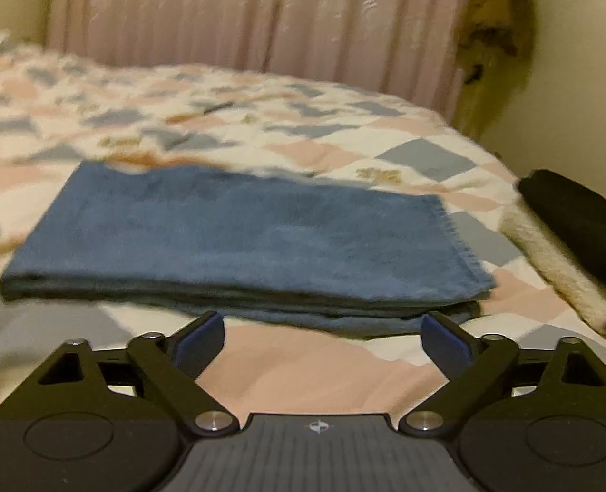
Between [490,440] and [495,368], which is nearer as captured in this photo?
[490,440]

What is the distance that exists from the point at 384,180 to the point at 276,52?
1515 mm

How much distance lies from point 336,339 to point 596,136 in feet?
5.211

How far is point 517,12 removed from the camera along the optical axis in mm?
1309

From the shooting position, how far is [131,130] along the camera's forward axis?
1.931 feet

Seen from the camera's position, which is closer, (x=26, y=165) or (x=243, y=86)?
(x=26, y=165)

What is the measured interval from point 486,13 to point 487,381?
1978 millimetres

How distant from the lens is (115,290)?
241 millimetres

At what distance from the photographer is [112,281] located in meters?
0.242

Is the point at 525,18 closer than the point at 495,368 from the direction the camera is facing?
No

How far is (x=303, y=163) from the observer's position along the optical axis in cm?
59.5

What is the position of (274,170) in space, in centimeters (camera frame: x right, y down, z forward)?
(-4.5, -11.6, 54.5)

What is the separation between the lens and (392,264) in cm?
32.0

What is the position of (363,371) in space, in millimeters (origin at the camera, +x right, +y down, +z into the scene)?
(41, 88, 237)

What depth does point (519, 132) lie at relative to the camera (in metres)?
1.609

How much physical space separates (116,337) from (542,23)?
2.178 meters

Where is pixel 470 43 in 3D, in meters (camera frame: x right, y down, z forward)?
(0.910, -1.122, 1.593)

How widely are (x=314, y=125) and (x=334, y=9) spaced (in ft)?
4.176

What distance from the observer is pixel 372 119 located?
81.9 cm

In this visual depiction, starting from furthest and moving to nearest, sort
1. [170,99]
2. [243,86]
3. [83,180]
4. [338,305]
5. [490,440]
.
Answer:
1. [243,86]
2. [170,99]
3. [83,180]
4. [338,305]
5. [490,440]

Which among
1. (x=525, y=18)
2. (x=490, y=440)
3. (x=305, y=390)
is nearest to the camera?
(x=490, y=440)

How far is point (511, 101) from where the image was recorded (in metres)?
1.655

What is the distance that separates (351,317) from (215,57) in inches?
75.83
